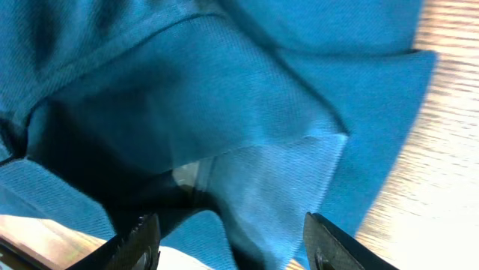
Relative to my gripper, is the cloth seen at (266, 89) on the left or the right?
Right.
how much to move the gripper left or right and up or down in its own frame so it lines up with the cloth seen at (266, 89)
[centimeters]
Right: 1.5cm and up: 4.1cm.
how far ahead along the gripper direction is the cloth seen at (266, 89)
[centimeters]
4.9cm.
